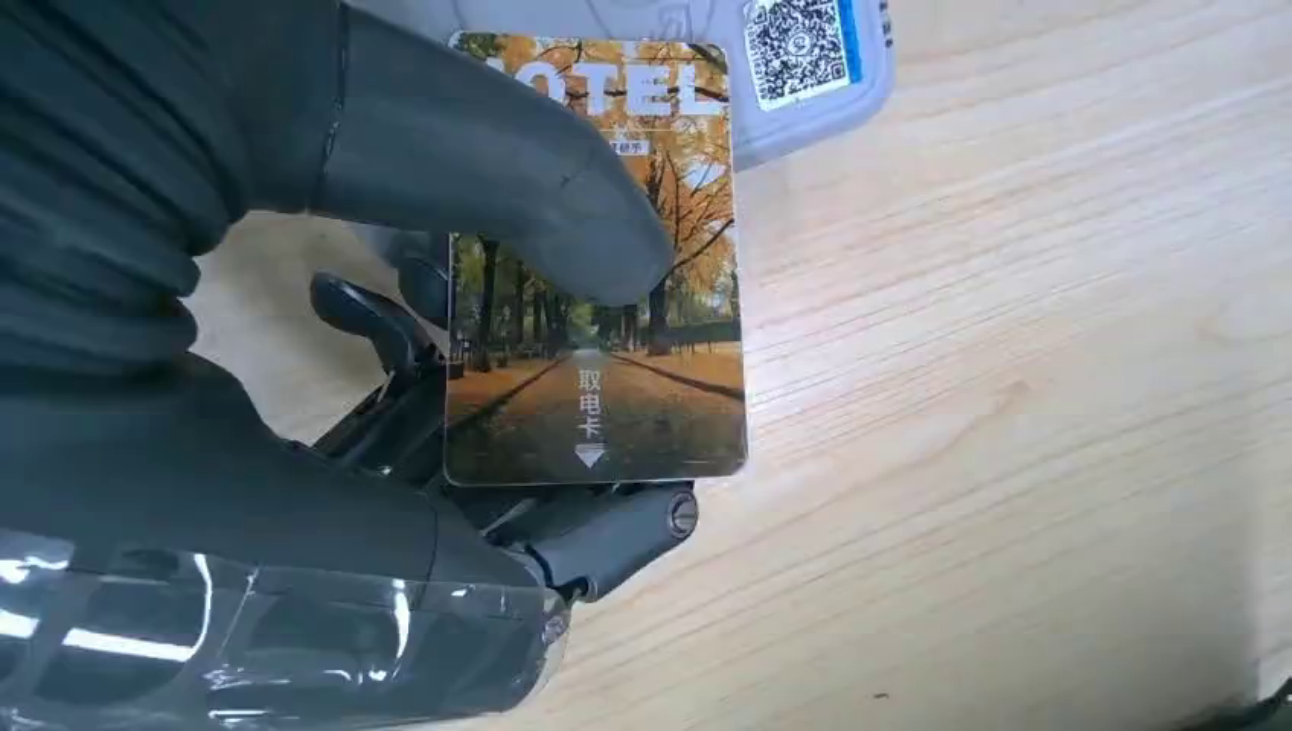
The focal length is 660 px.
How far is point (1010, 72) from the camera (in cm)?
18.5
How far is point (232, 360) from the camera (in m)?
0.174
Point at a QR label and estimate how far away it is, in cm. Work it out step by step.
Location: (796, 38)
Endpoints: (749, 55), (849, 53)
Size in the image = √((849 − 749)² + (55 − 53)²) = 100 px
Physical size ≈ 2.3 cm
Depth = focal length × physical size / size in the image = 660 × 2.3 / 100 = 15.2 cm
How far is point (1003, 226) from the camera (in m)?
0.203
